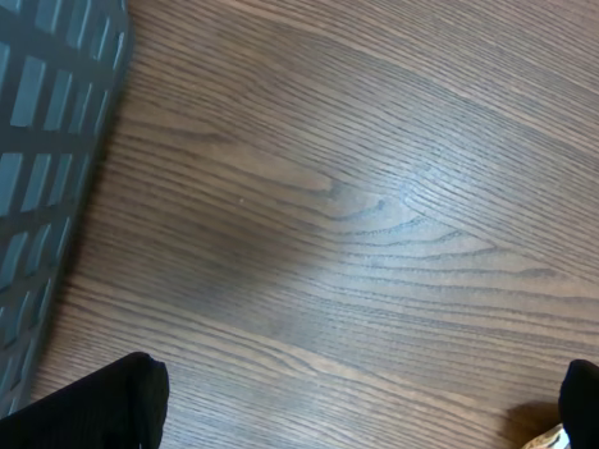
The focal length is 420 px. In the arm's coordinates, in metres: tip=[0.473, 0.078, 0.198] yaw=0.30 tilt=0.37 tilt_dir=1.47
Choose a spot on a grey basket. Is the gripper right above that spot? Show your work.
Grey basket: pixel (39, 50)
Going straight down, the gripper lands at: (315, 246)
Offset right in the image ≈ -0.104 m
Offset up in the image ≈ 0.092 m
Image right, in the arm's axes = (cos(yaw), sin(yaw)) = (cos(0.30), sin(0.30)) = (0.955, 0.296)
Image up, in the arm's axes = (-sin(yaw), cos(yaw)) = (-0.296, 0.955)
Move = offset right × image right + offset up × image up = -0.104 × (0.955, 0.296) + 0.092 × (-0.296, 0.955) = (-0.127, 0.057) m
New position = tip + move = (0.473, 0.078) + (-0.127, 0.057) = (0.346, 0.135) m
Length of the move = √((-0.127)² + 0.057²) = 0.139 m
Lined up (within 0.02 m)? 0.139 ≥ 0.02, so no
